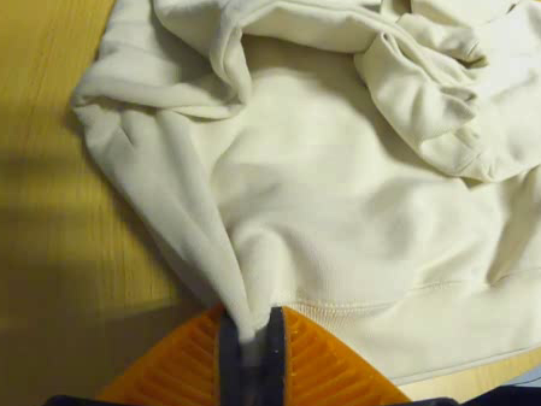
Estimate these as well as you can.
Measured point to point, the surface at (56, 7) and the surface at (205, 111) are 7 in apart.
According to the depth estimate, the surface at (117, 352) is 6 in from the camera.
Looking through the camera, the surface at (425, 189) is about 7 in away.
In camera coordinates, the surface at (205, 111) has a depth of 7 in.
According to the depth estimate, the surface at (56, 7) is 9 in from the camera.
